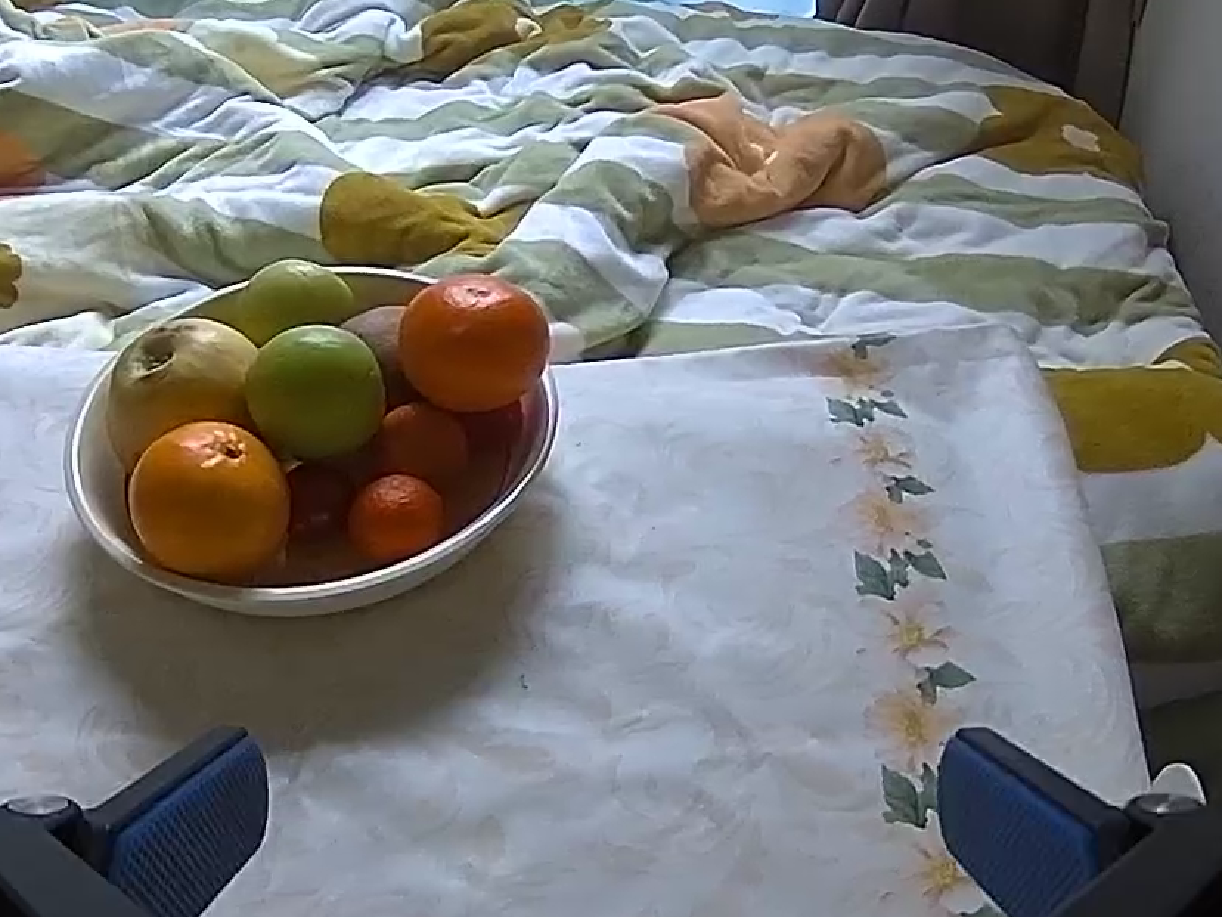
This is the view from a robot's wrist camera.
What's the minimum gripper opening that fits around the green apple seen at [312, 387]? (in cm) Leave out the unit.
5.1
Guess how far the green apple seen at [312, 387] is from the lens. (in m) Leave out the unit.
0.386
